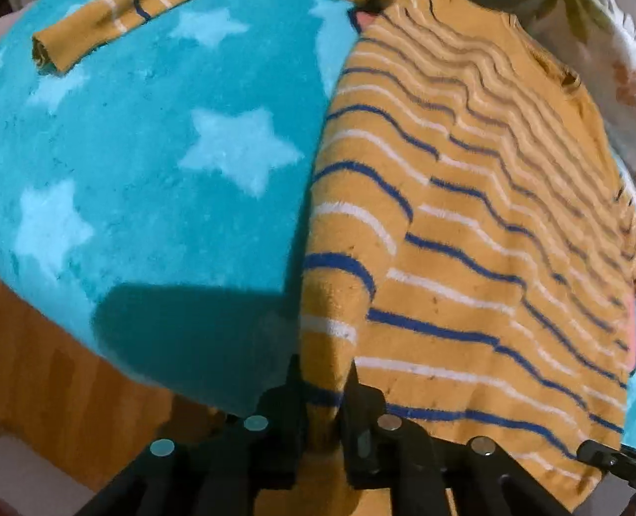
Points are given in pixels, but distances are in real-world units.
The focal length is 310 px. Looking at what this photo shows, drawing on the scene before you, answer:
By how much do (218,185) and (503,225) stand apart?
16.5 centimetres

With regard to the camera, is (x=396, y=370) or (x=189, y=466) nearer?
(x=189, y=466)

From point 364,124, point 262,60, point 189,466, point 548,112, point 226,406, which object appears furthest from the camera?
point 548,112

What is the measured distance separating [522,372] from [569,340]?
8.1 centimetres

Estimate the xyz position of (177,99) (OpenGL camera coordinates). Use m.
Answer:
(-0.079, 0.091, -0.142)

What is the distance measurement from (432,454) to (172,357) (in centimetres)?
10.7

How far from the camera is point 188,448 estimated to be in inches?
2.41

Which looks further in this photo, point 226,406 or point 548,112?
point 548,112

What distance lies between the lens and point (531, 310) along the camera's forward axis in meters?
0.158

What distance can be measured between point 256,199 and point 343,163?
0.044 meters

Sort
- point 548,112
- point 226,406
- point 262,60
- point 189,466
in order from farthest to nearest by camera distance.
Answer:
point 548,112, point 262,60, point 226,406, point 189,466

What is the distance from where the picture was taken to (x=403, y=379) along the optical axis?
0.405 feet

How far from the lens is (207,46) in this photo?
0.509 feet

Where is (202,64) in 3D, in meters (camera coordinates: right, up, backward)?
(-0.071, 0.121, -0.151)

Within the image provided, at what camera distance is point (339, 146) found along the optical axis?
134 mm

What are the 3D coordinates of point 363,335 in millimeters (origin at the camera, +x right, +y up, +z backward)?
(19, -33, -126)

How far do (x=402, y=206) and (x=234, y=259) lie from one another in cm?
7.9

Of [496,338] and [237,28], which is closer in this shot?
[496,338]

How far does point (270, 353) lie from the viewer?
0.126 metres

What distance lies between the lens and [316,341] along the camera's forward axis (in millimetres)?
99

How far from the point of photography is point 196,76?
148mm

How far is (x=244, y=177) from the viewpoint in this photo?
14.1 cm

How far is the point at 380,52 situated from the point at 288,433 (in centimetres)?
21.8
